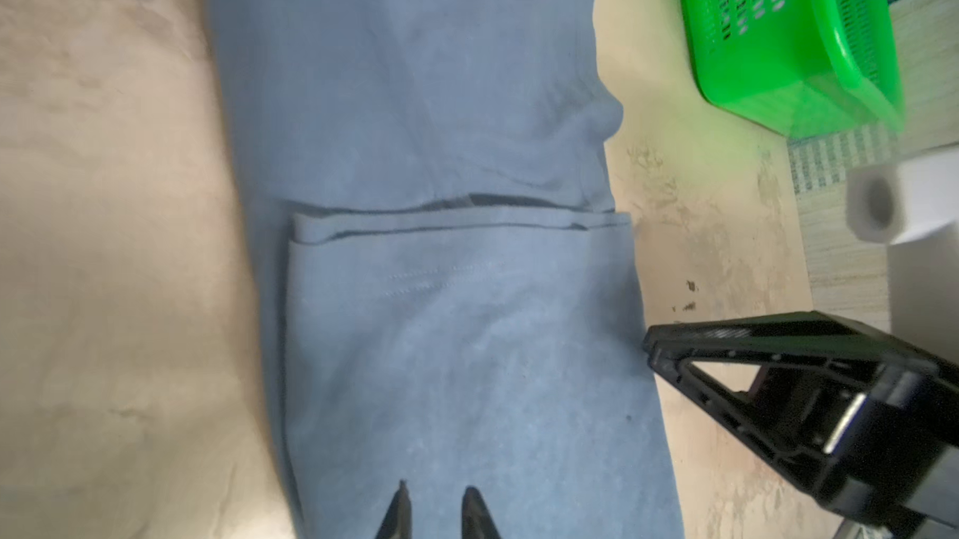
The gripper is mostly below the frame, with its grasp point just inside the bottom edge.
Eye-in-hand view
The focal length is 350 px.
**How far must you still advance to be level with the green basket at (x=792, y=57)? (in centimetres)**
27.8 cm more.

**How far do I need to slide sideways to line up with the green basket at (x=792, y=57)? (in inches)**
Looks like 11.7 in right.

